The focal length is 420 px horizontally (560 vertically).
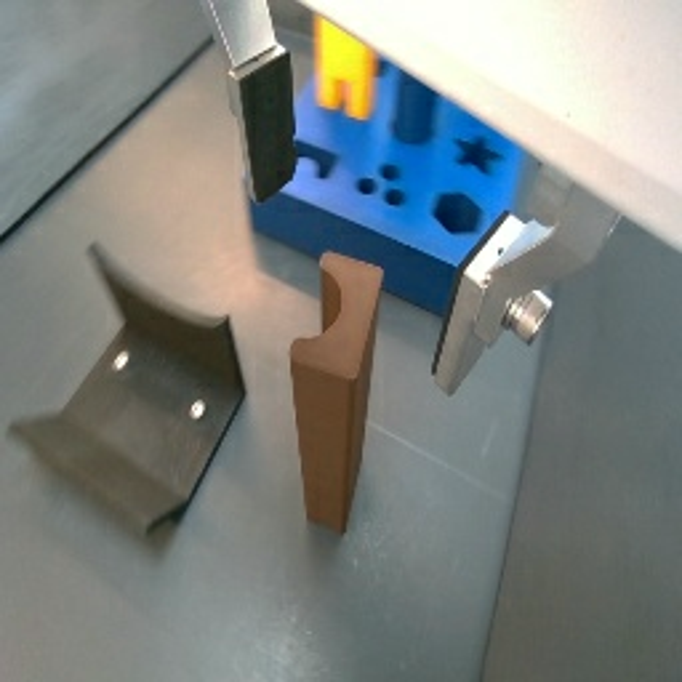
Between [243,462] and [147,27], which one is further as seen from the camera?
[147,27]

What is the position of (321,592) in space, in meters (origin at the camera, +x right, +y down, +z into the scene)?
(-0.008, 0.123, 0.268)

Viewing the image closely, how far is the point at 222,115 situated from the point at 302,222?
0.21m

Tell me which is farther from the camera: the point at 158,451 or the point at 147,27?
the point at 147,27

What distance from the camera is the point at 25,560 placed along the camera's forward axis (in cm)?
27.5

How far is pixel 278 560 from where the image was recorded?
0.28 metres

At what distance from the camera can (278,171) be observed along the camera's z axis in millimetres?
155

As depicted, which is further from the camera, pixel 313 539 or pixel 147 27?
pixel 147 27

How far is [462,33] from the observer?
0.08m

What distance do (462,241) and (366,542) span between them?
0.19 meters

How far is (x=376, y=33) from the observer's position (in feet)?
0.30

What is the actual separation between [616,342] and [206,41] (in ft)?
1.86

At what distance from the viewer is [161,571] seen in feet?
0.90

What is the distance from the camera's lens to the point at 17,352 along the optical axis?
349 millimetres

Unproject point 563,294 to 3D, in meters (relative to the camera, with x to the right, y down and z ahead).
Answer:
(0.202, -0.031, 0.363)

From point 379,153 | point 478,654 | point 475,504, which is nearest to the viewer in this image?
point 478,654

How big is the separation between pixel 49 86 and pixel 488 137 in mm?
463

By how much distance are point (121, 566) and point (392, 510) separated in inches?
7.31

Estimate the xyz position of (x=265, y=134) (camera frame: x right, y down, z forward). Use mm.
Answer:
(-24, -54, 145)

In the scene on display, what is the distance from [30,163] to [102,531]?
31.4 centimetres

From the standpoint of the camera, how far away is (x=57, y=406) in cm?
32.7

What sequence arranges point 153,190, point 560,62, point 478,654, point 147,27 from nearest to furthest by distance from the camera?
point 560,62 → point 478,654 → point 153,190 → point 147,27

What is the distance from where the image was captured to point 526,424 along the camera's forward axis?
1.059ft
